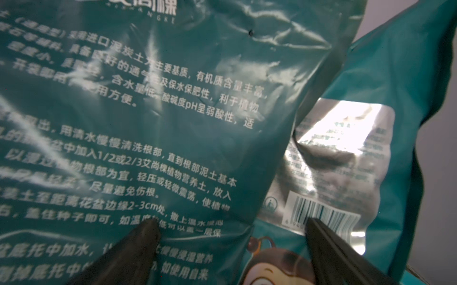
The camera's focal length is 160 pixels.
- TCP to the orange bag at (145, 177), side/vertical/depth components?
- I can't answer that: there isn't an orange bag in the photo.
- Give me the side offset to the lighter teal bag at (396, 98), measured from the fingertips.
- 95 mm right.
